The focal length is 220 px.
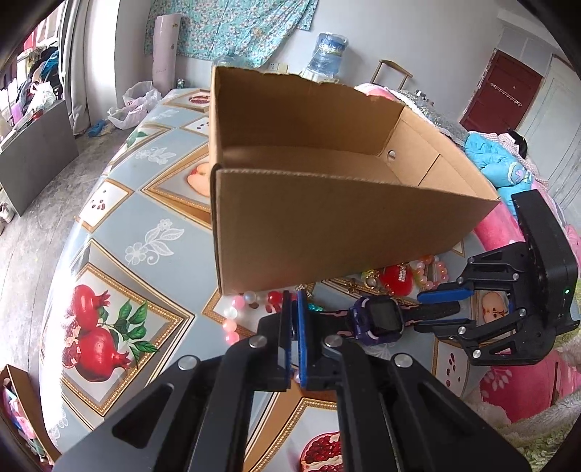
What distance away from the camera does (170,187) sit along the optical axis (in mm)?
218

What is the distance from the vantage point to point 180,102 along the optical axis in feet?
1.19

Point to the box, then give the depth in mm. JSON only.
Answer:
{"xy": [327, 218], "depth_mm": 113}

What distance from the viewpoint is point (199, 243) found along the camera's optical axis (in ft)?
0.62

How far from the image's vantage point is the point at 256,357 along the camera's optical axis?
73mm

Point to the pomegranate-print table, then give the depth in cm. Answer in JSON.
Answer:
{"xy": [145, 203], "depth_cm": 19.8}

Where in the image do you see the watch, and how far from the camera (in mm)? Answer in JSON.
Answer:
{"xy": [378, 320], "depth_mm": 167}

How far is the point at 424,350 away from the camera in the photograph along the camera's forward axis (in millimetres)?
176

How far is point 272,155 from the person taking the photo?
0.29 metres

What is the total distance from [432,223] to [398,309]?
81 millimetres

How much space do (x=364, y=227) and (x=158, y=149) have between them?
28.8 centimetres

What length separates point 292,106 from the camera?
0.27m

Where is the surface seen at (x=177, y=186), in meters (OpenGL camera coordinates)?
(-0.128, 0.066, -0.222)

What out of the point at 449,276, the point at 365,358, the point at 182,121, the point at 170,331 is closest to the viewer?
the point at 365,358

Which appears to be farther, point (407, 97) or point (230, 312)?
point (407, 97)

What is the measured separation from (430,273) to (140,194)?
0.35 meters

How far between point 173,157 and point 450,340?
0.41 m

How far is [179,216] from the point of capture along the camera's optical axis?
201mm

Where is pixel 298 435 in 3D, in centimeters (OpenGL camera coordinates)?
(0.5, -13.5, -11.6)

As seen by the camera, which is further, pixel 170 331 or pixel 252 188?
pixel 170 331
